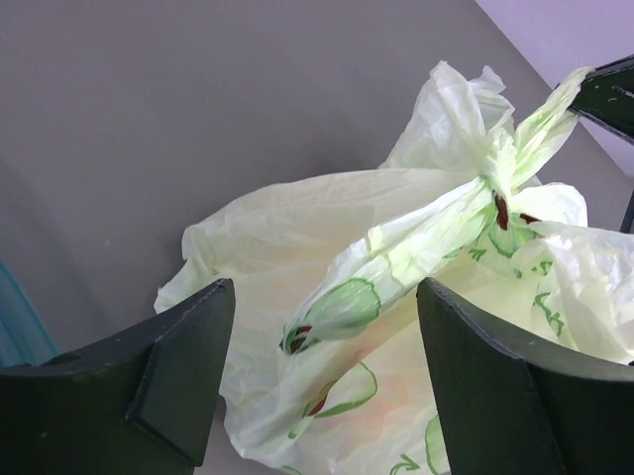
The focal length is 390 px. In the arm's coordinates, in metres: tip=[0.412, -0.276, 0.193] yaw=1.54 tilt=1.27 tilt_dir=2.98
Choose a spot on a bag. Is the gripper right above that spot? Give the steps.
Bag: at (297, 237)
Going straight down, the gripper lands at: (320, 290)
Gap right in the image: about 0.012 m, after correcting for the viewing angle (in raw pixels, the point is left of the landing spot)
Gap up in the image: about 0.047 m
Image right, in the arm's axes = (cos(yaw), sin(yaw)) = (cos(1.54), sin(1.54)) = (0.031, 1.000)
Image up, in the arm's axes = (-sin(yaw), cos(yaw)) = (-1.000, 0.031)
Move = gap right * image right + gap up * image up = 0.012 * (0.031, 1.000) + 0.047 * (-1.000, 0.031) = (-0.047, 0.013) m
New position = tip + move = (0.412, -0.276) + (-0.047, 0.013) = (0.365, -0.263) m
Length of the move = sqrt((-0.047)^2 + 0.013^2) = 0.049 m
Lined up (within 0.02 m)? 0.049 >= 0.02, so no
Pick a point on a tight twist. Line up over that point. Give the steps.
Tight twist: at (495, 178)
Going straight down, the gripper lands at: (320, 290)
Gap right in the image: about 0.080 m
Gap up in the image: about 0.056 m
Image right, in the arm's axes = (cos(yaw), sin(yaw)) = (cos(1.54), sin(1.54)) = (0.031, 1.000)
Image up, in the arm's axes = (-sin(yaw), cos(yaw)) = (-1.000, 0.031)
Move = gap right * image right + gap up * image up = 0.080 * (0.031, 1.000) + 0.056 * (-1.000, 0.031) = (-0.054, 0.082) m
New position = tip + move = (0.412, -0.276) + (-0.054, 0.082) = (0.358, -0.194) m
Length of the move = sqrt((-0.054)^2 + 0.082^2) = 0.098 m
Already lined up (within 0.02 m)? 0.098 >= 0.02, so no
